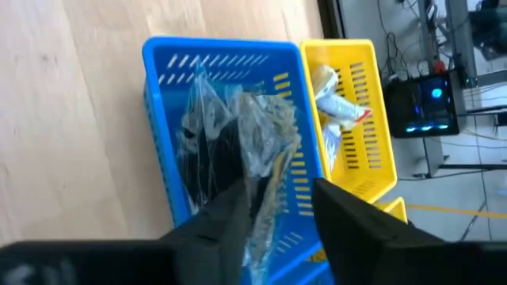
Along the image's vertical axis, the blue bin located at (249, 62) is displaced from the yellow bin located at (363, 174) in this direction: up.
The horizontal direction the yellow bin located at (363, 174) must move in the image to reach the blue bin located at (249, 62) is left.
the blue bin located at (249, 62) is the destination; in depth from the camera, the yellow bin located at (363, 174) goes closer
